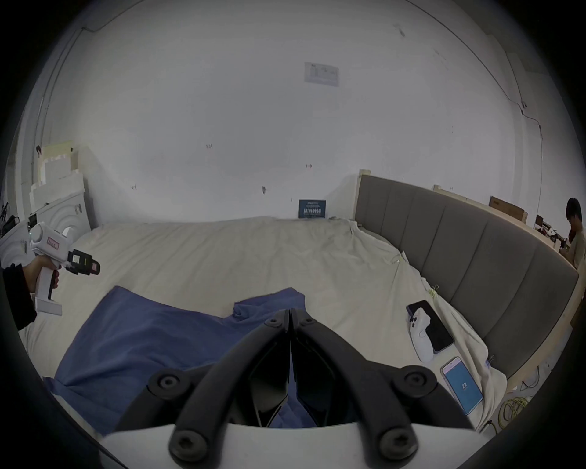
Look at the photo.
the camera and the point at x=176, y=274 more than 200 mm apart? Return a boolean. true
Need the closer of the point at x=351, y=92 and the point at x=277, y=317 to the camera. the point at x=277, y=317
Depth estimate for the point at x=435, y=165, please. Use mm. 1072 mm
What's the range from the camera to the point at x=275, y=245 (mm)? 712 mm
